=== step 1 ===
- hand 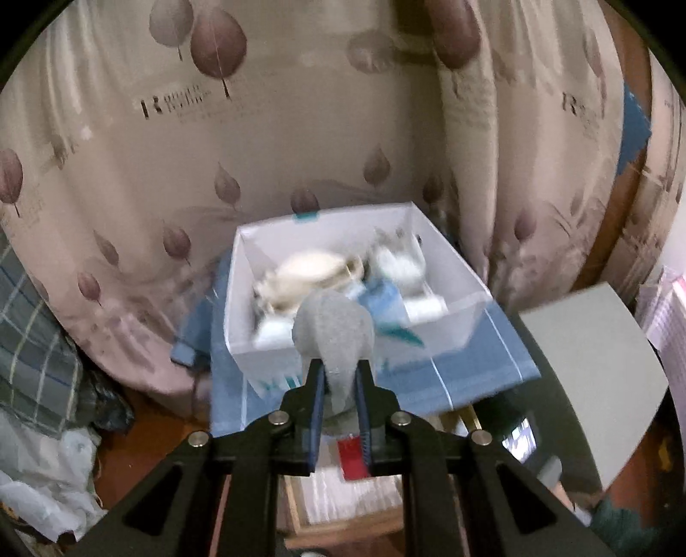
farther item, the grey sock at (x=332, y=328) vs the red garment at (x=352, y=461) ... the red garment
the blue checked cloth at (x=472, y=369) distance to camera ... 321 millimeters
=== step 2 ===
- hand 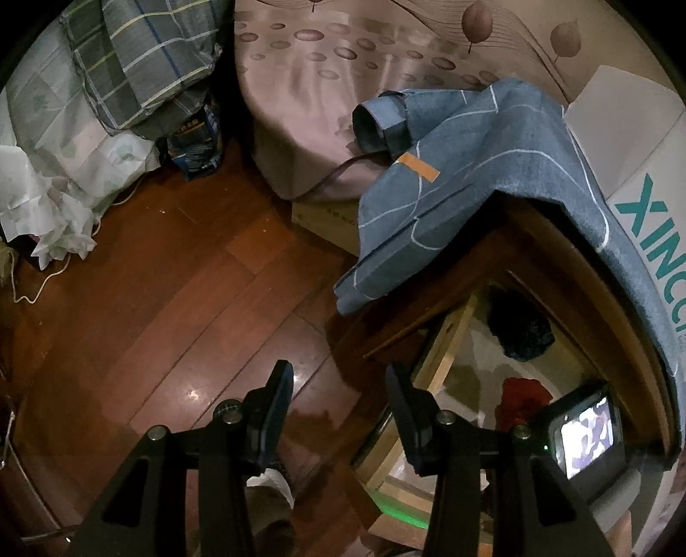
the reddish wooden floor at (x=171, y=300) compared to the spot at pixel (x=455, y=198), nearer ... the spot at pixel (x=455, y=198)
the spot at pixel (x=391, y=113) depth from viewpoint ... 314 millimeters
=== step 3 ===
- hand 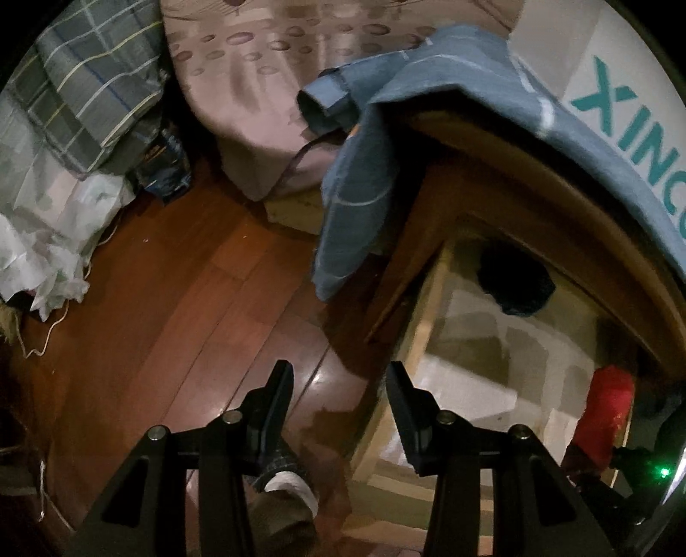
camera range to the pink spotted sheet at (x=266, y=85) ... 351 millimeters
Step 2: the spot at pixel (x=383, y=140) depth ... 347 millimeters
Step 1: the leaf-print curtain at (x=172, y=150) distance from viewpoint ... 348 millimeters
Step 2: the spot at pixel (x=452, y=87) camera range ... 312 millimeters
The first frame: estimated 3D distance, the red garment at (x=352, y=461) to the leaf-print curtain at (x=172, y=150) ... 644 millimeters
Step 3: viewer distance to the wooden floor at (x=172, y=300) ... 530 millimeters
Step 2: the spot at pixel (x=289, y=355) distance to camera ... 510 millimeters
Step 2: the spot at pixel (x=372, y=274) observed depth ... 225 millimeters
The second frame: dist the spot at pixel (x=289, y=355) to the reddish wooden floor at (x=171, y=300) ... 298 millimeters
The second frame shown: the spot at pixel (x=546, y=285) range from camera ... 144 millimeters
